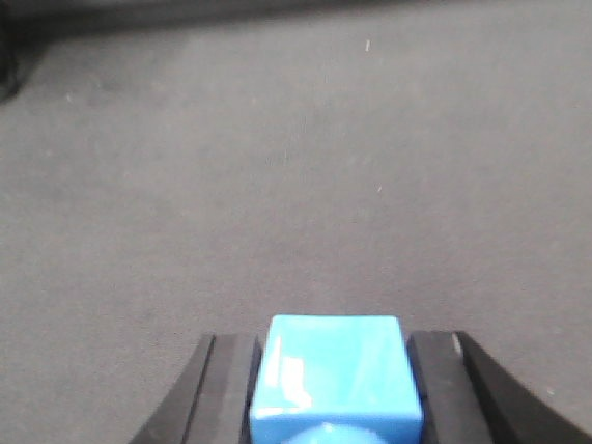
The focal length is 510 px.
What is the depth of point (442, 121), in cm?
53.8
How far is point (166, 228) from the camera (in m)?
0.487
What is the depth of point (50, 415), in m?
0.370
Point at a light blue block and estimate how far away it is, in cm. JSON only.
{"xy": [330, 368], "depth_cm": 9.9}
